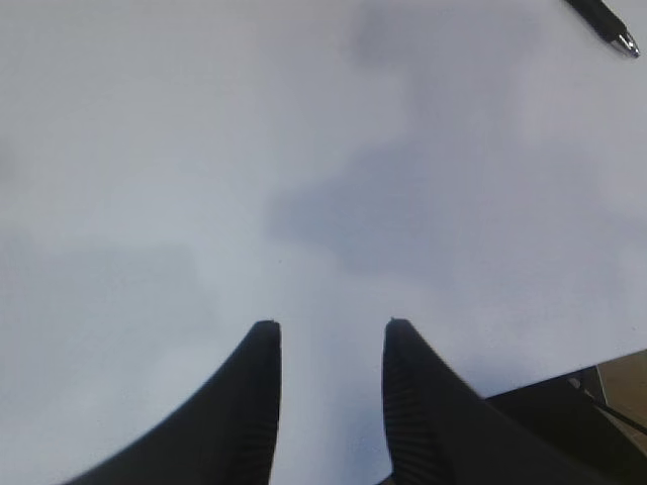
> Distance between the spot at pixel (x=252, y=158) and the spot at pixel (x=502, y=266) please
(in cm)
~13.9 centimetres.
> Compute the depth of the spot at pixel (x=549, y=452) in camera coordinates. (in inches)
~2.7 inches.
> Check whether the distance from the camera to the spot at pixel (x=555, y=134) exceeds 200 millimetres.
Yes.
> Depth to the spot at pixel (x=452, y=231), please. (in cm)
~25.5 centimetres.
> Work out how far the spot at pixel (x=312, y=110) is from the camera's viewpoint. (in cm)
~25.6 centimetres.
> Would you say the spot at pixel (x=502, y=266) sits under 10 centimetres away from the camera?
No.
